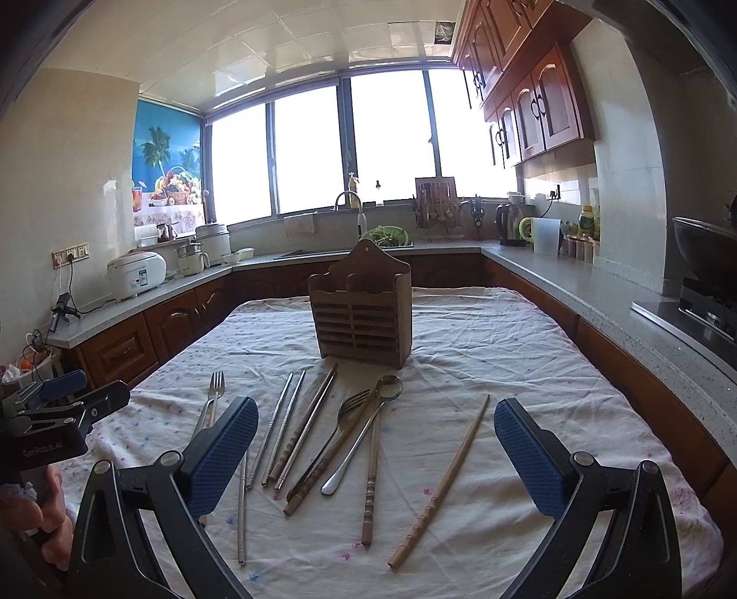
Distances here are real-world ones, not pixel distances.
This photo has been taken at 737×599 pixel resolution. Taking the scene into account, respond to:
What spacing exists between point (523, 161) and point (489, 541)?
5.139 ft

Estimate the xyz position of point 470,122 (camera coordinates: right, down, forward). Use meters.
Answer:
(0.740, -1.487, 1.720)

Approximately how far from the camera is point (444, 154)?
1.842 meters

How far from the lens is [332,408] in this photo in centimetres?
33.6

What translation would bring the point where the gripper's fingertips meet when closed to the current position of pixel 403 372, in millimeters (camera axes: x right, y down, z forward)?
(41, 45, 274)

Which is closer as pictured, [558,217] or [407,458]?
[407,458]

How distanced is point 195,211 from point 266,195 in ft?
2.175

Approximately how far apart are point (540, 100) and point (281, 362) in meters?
1.361

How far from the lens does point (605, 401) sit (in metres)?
0.252

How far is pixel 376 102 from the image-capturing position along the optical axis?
1767mm

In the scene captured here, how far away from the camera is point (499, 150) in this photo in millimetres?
1477

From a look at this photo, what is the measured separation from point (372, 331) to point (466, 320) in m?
0.245

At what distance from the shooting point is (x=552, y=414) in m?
0.265

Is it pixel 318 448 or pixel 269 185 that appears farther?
pixel 269 185

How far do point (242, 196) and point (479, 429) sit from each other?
2.532m

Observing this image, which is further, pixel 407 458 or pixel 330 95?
pixel 330 95

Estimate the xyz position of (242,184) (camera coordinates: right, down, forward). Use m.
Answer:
(-1.143, -1.143, 2.092)

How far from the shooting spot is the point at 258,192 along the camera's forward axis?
2.103 metres

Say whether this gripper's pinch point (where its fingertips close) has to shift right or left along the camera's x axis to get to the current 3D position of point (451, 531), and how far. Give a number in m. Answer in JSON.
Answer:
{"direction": "right", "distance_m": 0.057}

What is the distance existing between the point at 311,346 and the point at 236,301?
1318 millimetres

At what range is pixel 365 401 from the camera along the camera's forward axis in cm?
33.6

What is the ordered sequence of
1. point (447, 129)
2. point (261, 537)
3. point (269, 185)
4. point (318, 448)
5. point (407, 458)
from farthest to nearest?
point (269, 185) → point (447, 129) → point (318, 448) → point (407, 458) → point (261, 537)

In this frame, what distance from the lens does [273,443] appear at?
0.276 metres

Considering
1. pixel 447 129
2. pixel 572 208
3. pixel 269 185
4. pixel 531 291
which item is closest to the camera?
pixel 531 291

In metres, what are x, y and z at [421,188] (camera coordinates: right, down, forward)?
(0.296, -0.797, 1.632)

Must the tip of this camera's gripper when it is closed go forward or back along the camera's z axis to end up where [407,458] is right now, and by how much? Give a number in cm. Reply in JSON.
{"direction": "forward", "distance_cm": 11.9}

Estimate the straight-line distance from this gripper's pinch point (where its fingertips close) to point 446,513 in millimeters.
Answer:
142
